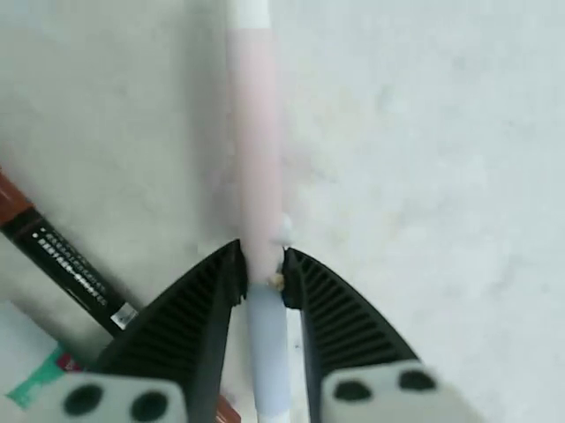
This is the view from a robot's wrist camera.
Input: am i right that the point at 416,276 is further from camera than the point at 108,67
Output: yes
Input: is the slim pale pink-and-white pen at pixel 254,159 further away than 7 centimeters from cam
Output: yes
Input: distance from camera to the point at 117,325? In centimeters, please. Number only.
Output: 13.4
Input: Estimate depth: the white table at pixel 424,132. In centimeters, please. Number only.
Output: 13.1
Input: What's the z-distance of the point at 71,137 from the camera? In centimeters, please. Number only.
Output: 12.6
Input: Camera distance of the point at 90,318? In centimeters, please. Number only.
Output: 14.1
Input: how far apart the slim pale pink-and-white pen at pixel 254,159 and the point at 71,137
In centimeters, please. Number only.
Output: 6.0
